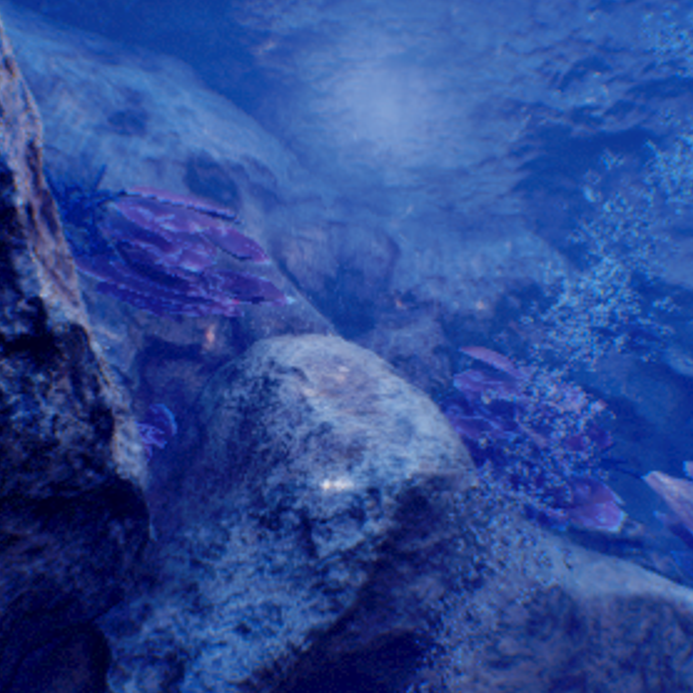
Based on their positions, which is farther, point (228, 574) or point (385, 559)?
point (385, 559)

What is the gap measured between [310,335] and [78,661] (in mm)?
2523

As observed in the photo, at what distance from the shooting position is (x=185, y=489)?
14.4ft

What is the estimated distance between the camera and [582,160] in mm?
7266

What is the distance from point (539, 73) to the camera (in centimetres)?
715

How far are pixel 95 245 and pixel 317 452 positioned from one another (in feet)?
8.09

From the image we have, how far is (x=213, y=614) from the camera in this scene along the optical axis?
3442 mm

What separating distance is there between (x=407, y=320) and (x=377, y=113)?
2.13 metres

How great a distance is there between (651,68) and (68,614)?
6.56 meters

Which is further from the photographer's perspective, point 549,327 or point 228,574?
point 549,327

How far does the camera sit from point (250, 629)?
3.41 meters

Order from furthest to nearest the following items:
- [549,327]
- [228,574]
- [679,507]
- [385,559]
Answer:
[549,327]
[679,507]
[385,559]
[228,574]

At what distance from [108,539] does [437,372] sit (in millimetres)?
3589

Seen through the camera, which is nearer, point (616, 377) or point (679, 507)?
point (679, 507)

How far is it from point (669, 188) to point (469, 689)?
5.19m

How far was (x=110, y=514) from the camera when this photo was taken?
3431mm

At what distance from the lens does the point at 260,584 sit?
3.55 metres

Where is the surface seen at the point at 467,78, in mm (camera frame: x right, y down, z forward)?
(1043, -2360, 7276)

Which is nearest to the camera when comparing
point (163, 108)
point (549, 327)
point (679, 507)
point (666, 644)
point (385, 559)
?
point (385, 559)

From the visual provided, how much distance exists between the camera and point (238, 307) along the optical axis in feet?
18.9

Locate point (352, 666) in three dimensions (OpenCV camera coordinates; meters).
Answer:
(0.02, 1.65, 4.05)

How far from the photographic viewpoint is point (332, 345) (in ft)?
16.3

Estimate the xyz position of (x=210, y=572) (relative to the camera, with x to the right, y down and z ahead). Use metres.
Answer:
(-0.64, 1.05, 3.63)
